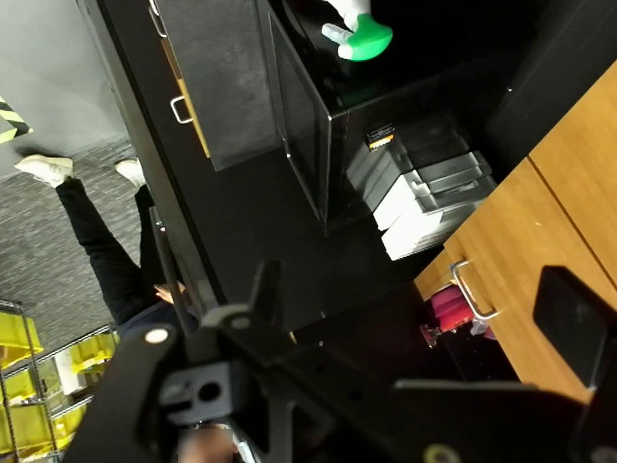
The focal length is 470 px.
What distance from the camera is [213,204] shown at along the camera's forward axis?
52.84 inches

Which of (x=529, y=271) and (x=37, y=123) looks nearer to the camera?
(x=529, y=271)

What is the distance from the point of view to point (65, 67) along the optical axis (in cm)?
194.0

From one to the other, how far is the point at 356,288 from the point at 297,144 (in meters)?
0.408

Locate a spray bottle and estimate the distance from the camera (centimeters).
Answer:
(368,39), 63.9 centimeters

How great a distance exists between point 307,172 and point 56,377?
4128 mm

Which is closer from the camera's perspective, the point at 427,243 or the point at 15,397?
the point at 427,243

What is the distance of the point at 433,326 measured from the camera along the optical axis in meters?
1.153

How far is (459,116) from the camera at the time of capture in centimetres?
89.2

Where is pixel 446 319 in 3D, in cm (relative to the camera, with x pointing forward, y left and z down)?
(107.2, -31.7, 20.4)

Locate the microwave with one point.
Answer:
(301,123)

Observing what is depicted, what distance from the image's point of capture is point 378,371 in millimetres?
1117

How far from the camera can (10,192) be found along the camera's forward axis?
8.184 feet

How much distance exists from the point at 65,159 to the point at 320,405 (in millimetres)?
2668

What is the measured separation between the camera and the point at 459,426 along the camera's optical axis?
81 millimetres

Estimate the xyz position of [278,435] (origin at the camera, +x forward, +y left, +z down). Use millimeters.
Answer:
(97, 6, 42)

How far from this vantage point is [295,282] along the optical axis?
48.96 inches

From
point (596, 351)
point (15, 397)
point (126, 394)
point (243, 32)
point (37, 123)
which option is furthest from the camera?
point (15, 397)

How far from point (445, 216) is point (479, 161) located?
16.0 cm
